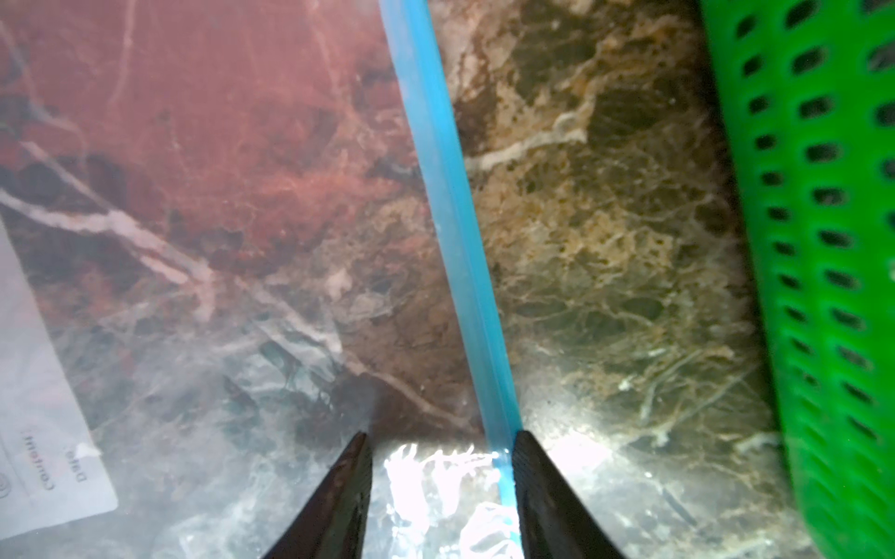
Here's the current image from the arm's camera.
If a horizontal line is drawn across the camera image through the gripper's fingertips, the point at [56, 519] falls below it.
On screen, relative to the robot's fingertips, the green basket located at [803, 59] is higher.
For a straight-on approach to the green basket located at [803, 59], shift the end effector 67 millimeters right and 95 millimeters up.
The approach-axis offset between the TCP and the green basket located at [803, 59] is 5 millimeters.
